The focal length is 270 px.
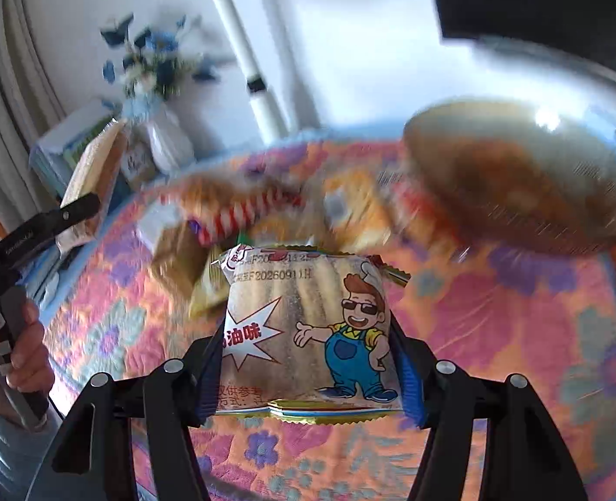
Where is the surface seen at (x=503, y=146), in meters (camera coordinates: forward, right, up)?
(0.253, 0.247, 0.130)

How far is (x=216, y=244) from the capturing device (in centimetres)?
23.9

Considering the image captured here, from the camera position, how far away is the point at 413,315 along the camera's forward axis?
0.172m

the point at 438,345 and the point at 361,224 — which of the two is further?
the point at 361,224

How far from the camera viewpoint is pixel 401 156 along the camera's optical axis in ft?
0.997

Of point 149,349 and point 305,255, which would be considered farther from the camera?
point 149,349

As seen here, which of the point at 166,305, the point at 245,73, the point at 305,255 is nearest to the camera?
the point at 305,255

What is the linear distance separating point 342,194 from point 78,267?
1.661 ft

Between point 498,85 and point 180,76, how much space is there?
0.618 metres

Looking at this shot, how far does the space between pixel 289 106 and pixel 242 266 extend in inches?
17.90

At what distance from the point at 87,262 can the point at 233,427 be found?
439 mm

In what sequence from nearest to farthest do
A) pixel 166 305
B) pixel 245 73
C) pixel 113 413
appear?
pixel 113 413
pixel 166 305
pixel 245 73

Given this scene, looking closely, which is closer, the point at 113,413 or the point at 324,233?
the point at 113,413

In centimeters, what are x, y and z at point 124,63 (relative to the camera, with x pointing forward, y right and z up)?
(35.4, -38.1, 39.0)

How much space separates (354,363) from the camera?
83 mm

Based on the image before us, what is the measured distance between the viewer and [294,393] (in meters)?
0.077

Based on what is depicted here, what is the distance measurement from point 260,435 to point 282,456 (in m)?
0.021

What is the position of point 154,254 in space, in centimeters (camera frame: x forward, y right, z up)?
(22.3, -14.4, -0.4)

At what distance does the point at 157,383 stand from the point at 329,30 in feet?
1.624

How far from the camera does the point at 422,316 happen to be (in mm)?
169

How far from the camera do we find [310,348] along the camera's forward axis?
8.6cm

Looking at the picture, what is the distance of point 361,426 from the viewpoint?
132 mm

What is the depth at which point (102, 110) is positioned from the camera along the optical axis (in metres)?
0.472
